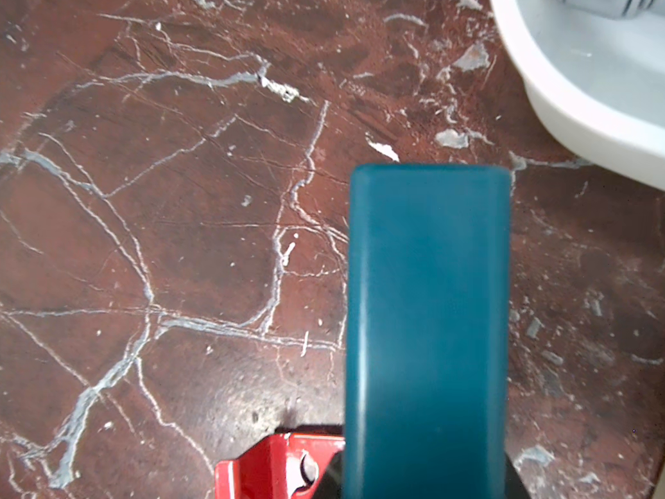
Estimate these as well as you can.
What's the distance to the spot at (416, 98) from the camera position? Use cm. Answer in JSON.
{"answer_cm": 17.0}
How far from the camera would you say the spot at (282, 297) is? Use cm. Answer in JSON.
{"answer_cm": 18.6}
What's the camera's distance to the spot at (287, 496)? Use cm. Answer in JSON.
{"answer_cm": 17.9}
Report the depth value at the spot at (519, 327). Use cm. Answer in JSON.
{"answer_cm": 15.4}
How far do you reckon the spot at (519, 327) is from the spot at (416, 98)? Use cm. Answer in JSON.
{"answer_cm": 9.4}
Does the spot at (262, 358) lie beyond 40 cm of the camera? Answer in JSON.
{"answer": false}
